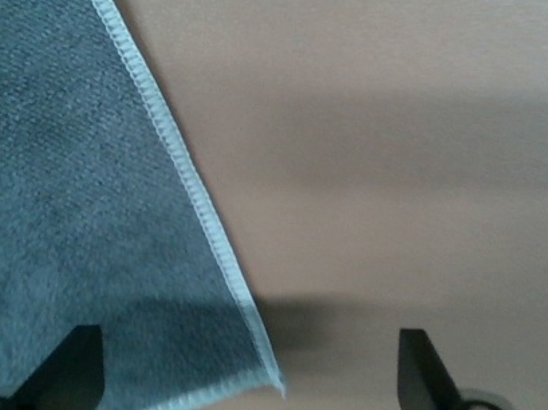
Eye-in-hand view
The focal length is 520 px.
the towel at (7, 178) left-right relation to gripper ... Left
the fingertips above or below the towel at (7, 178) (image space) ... Below
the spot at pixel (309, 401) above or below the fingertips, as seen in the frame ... Below
